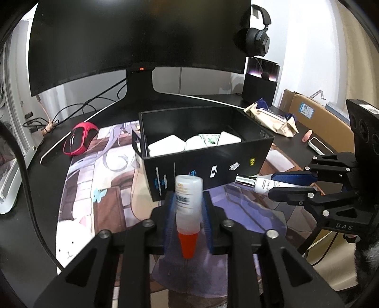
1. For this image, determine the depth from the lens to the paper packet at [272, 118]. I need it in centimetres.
36.1 centimetres
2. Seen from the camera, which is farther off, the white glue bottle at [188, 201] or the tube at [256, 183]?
the tube
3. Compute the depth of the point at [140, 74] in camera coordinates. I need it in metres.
0.397 metres
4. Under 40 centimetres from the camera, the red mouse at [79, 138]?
yes
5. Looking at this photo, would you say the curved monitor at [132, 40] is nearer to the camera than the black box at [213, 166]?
no
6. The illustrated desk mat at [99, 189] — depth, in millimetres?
182 millimetres
